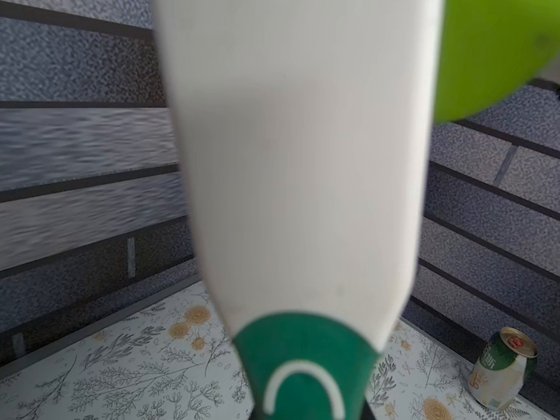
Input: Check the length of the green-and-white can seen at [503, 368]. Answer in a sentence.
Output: From one end to the other, the green-and-white can seen at [503, 368] is roughly 125 millimeters.
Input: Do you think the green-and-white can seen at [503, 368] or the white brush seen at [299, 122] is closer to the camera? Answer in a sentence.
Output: Looking at the green-and-white can seen at [503, 368] and the white brush seen at [299, 122], the camera sits closer to the white brush.
